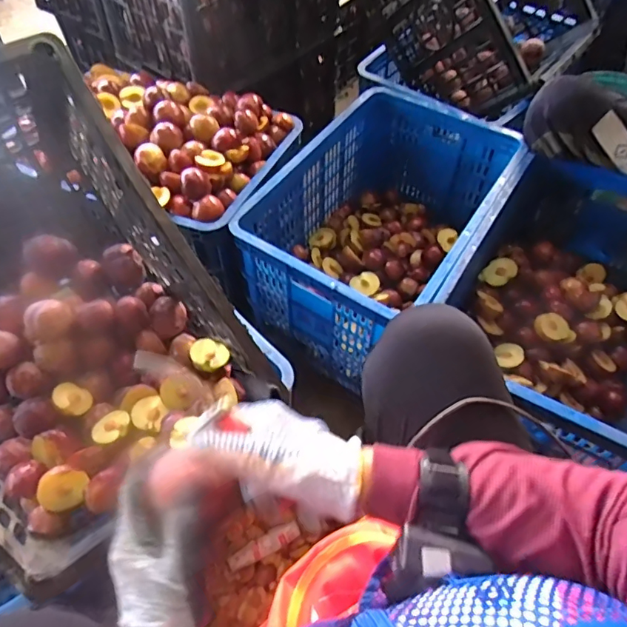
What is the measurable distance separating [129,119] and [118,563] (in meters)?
0.820

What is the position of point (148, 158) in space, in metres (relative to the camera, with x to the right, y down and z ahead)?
(-0.294, -0.277, 0.874)

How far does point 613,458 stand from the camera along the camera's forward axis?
2.191ft

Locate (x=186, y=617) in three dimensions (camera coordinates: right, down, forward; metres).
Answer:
(-0.085, 0.204, 0.327)

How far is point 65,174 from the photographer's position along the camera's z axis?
0.742 meters

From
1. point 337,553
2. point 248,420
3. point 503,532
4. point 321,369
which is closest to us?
point 503,532

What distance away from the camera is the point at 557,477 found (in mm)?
359

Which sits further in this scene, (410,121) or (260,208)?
(410,121)

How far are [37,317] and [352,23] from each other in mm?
1317

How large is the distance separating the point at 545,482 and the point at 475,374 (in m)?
0.185

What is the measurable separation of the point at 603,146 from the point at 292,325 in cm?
65.5

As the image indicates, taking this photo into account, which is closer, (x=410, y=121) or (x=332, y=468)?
(x=332, y=468)

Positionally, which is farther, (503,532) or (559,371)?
(559,371)

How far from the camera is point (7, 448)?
2.076 ft

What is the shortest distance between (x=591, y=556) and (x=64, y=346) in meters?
0.630

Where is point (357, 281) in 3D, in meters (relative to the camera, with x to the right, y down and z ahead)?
(0.091, -0.066, 1.029)

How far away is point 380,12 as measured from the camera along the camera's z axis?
1.155 metres

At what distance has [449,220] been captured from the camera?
4.155ft

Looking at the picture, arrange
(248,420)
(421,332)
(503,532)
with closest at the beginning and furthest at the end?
1. (503,532)
2. (248,420)
3. (421,332)

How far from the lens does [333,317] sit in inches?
34.21

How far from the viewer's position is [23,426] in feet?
2.125

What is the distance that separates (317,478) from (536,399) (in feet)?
1.339

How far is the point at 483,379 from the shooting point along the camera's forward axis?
1.741 feet
